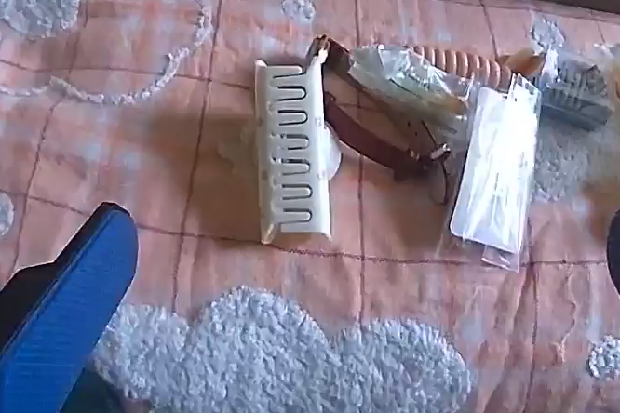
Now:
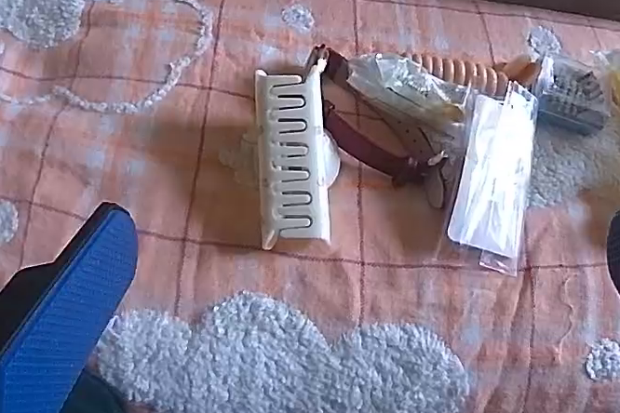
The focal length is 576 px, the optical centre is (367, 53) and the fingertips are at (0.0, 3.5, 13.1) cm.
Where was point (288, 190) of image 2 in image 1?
[287, 183]
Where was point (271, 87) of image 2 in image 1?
[271, 79]
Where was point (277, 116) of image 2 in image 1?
[277, 108]
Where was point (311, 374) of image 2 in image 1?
[310, 371]
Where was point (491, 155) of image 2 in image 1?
[494, 149]
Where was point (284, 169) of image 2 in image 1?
[284, 162]
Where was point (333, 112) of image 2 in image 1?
[334, 104]
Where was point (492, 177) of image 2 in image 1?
[495, 171]
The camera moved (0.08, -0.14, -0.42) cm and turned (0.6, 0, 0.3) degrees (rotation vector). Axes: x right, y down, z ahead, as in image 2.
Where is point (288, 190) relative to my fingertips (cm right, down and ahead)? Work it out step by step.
In image 1: (287, 183)
Lens distortion: small
Without the rotation = (287, 183) rotated by (-0.6, 0, -0.3) degrees = (288, 190)
Disparity in x = 288 - 288 = 0 px, too small to triangulate
Depth by eye ~ 22.3 cm
Right of the camera ~ -3.2 cm
Down from the camera ~ 5.4 cm
From the fingertips = (right, down, depth) - fingertips = (-3.2, 5.4, 22.3) - (0.0, 3.5, 13.1) = (-3.2, 1.9, 9.2) cm
Between the fingers? no
